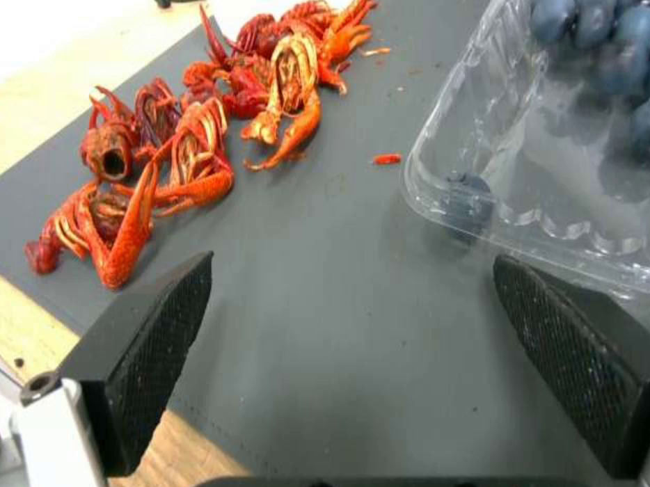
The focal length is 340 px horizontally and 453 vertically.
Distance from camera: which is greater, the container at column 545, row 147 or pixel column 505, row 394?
The container at column 545, row 147.
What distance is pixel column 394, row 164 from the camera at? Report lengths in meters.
0.181 meters.
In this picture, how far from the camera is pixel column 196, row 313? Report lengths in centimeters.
10.9 centimeters.
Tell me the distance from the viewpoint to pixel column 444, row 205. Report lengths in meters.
0.133 meters.
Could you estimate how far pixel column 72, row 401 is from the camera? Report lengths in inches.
2.5 inches.
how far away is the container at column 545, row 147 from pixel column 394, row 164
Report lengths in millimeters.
72 millimeters.
